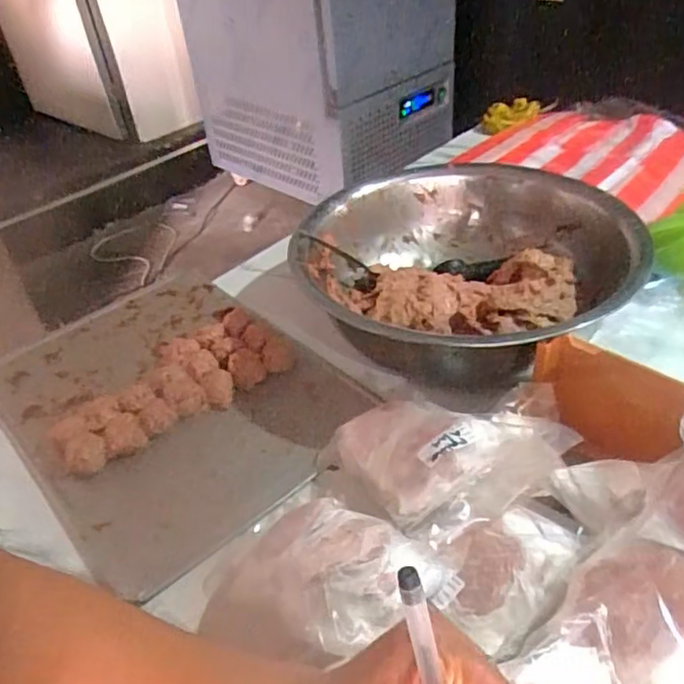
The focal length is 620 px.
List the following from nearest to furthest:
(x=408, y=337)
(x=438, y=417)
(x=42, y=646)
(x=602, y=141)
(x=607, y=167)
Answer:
1. (x=42, y=646)
2. (x=438, y=417)
3. (x=408, y=337)
4. (x=607, y=167)
5. (x=602, y=141)

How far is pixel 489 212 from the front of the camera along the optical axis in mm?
903

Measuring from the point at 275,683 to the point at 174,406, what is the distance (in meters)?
0.450

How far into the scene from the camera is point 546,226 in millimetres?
865

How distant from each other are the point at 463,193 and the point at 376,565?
0.630 meters

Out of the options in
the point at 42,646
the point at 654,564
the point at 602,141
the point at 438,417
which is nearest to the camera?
the point at 42,646

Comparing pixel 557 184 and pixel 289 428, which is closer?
pixel 289 428

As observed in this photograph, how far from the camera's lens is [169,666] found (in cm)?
30.7

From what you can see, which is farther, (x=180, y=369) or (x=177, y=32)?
(x=177, y=32)

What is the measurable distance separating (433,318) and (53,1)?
236.3 centimetres

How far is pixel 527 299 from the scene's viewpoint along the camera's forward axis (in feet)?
2.389

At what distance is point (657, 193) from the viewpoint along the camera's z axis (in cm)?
100.0

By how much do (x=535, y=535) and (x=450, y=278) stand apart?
0.444 m

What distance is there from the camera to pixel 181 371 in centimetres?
75.1

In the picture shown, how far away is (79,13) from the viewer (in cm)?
231.1

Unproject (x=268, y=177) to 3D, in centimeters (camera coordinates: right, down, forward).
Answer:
(-31.7, -71.0, 267.9)

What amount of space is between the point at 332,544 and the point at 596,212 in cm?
59.4

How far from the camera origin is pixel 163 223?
2703 millimetres

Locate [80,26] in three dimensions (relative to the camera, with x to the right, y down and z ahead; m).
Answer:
(-0.996, -1.203, 2.374)

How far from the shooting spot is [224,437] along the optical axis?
692 millimetres

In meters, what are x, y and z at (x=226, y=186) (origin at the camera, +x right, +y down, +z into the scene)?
(-0.528, -0.713, 2.854)

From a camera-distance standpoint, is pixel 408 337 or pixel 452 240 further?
pixel 452 240

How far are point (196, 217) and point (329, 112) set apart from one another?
0.760 metres
